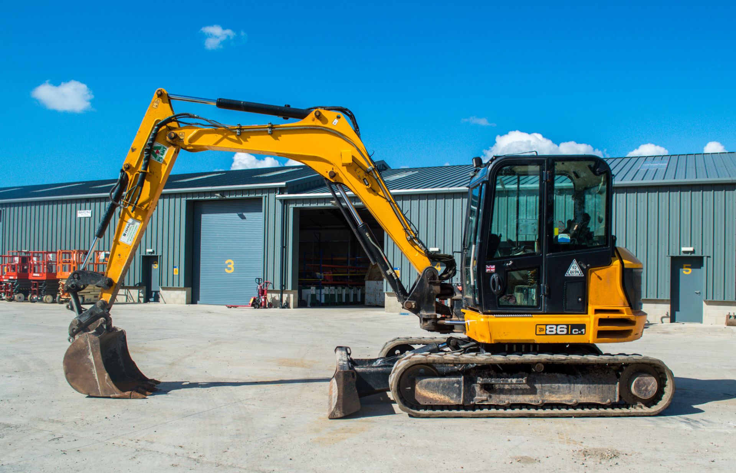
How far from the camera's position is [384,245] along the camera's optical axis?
75.6 feet

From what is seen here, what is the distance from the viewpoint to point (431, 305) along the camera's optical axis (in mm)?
7586

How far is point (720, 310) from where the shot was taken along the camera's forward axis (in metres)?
18.0

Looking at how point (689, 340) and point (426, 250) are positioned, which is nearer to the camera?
point (426, 250)

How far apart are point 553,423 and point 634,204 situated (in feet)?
48.9

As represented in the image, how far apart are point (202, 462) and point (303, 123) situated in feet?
15.1

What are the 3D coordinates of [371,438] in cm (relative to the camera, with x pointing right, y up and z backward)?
(3, -215, -583)

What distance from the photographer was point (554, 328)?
6746 mm

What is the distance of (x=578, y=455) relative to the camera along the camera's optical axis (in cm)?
534

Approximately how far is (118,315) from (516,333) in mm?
16682

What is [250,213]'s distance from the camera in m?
25.2

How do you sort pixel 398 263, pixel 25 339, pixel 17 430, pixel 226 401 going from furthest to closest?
1. pixel 398 263
2. pixel 25 339
3. pixel 226 401
4. pixel 17 430

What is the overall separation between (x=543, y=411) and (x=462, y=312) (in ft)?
5.49

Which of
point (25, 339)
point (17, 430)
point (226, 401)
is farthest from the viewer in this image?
point (25, 339)

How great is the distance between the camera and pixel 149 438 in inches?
227

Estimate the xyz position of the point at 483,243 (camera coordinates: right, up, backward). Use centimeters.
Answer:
(144, -9, -682)

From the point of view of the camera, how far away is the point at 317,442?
18.8 ft

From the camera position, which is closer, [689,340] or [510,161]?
[510,161]

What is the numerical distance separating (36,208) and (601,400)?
30.8m

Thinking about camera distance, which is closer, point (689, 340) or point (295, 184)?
point (689, 340)

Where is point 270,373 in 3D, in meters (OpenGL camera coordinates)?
(-1.68, -2.34, -9.36)

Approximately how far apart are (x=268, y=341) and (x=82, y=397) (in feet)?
20.0

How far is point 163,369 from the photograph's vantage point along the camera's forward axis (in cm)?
949
